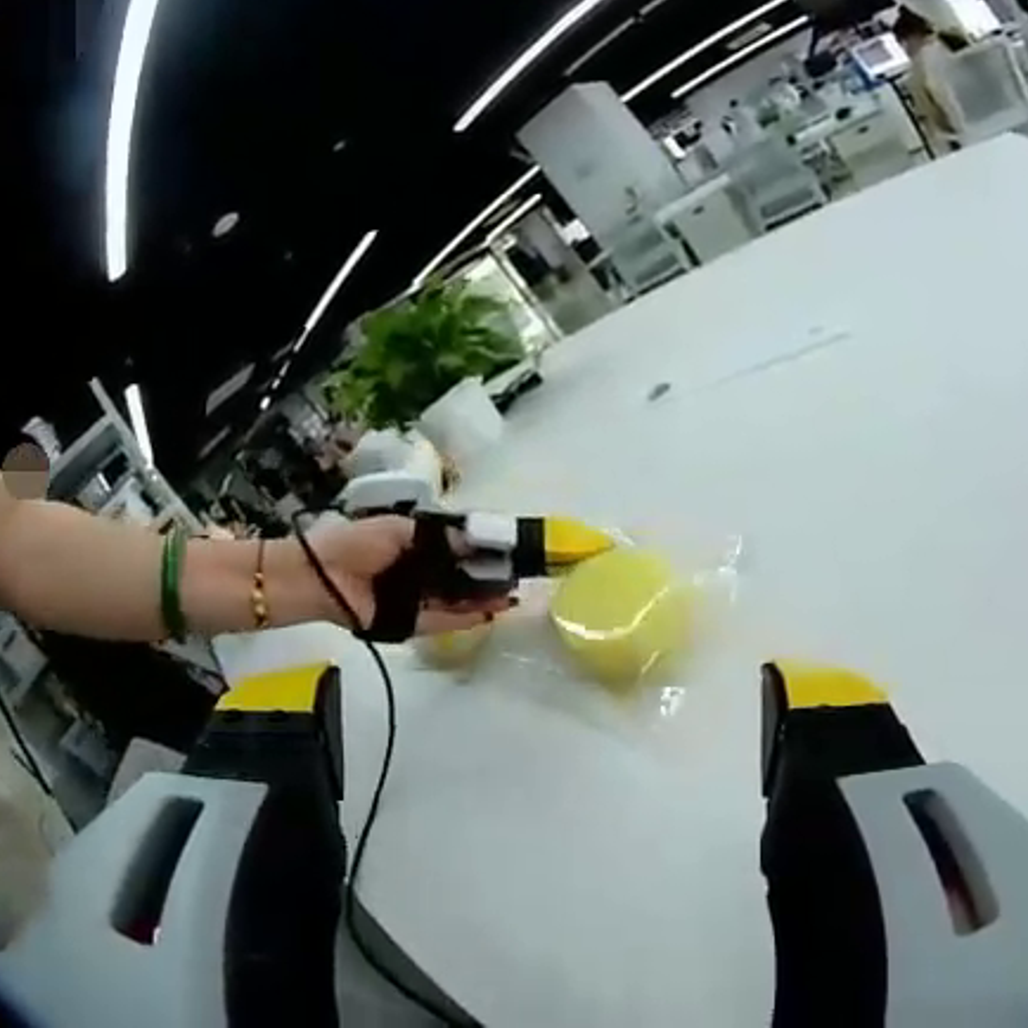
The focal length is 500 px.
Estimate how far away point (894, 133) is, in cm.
184.4
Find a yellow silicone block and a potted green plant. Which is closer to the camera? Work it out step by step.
Yellow silicone block: at (624, 612), depth: about 26.5 cm
Potted green plant: at (444, 339), depth: about 86.4 cm
Depths: 26.5 < 86.4
Closer: yellow silicone block
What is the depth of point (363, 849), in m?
0.255
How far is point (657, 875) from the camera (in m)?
0.153
